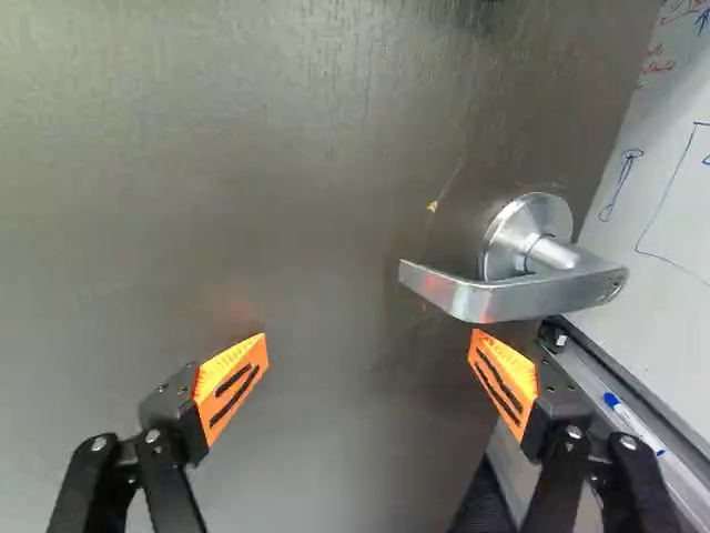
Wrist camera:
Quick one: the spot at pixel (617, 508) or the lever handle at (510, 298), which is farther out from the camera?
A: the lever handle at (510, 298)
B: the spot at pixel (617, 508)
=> A: the lever handle at (510, 298)
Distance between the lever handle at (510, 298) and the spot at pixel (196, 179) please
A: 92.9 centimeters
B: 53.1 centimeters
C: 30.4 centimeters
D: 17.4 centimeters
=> D: 17.4 centimeters
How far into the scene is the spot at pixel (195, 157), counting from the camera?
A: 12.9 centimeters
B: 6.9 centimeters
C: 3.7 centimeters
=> A: 12.9 centimeters
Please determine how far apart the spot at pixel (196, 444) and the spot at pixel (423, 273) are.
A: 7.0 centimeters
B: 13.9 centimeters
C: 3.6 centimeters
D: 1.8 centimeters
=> B: 13.9 centimeters
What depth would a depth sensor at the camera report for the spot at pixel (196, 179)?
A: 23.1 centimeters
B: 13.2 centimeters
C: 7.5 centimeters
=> B: 13.2 centimeters
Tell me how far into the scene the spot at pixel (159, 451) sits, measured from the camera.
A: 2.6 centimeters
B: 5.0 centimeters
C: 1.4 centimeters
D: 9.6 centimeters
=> D: 9.6 centimeters
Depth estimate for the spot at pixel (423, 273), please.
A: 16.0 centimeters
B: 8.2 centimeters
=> A: 16.0 centimeters
